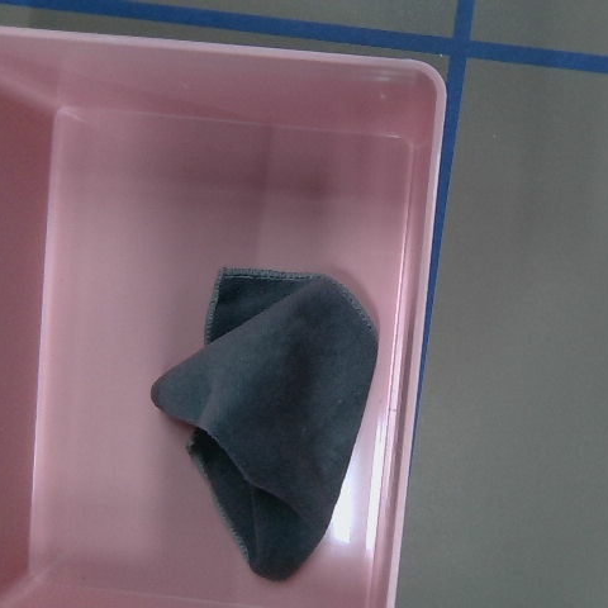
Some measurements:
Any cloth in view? Yes
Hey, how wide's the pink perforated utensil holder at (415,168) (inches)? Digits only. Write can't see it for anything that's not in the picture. can't see it
